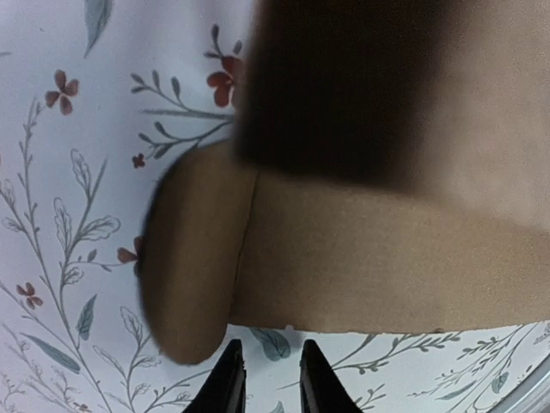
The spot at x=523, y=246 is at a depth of 3.4in.
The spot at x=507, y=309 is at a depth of 3.9in.
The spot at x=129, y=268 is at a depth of 3.3in.
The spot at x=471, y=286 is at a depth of 3.6in.
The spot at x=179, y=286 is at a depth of 3.2in.
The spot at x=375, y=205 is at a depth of 3.1in.
